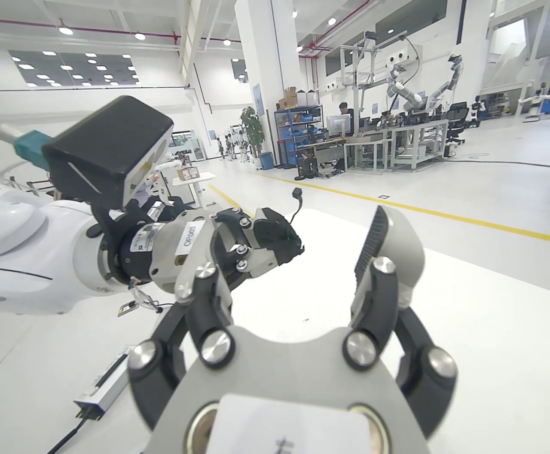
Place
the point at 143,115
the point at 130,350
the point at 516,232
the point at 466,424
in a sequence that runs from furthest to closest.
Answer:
the point at 516,232 → the point at 130,350 → the point at 466,424 → the point at 143,115

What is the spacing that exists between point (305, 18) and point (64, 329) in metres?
7.759

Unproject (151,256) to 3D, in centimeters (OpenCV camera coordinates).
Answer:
(-11.6, 3.6, 15.8)

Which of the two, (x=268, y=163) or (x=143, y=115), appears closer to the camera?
(x=143, y=115)

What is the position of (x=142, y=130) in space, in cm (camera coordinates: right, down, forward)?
(-8.7, -4.8, 11.2)

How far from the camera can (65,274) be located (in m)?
0.157

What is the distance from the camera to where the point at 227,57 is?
6280mm

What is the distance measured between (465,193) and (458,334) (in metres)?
2.846

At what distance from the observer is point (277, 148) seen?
205.52 inches

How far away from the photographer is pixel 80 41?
493.4 centimetres

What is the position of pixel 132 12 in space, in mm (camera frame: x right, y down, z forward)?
(-4180, -5264, 5008)

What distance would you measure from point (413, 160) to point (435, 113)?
1216mm

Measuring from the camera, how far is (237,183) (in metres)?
4.815

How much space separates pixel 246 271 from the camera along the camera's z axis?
154mm

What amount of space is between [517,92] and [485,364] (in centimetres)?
720.2

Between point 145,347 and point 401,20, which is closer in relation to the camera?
point 145,347

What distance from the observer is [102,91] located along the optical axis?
5439 mm

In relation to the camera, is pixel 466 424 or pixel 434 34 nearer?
pixel 466 424

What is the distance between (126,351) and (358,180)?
11.937 ft

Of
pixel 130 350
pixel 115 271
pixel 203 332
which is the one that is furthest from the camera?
pixel 130 350

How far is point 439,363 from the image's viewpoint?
0.063 metres

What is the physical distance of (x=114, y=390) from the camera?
87.2 cm

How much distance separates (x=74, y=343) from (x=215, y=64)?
7.660m
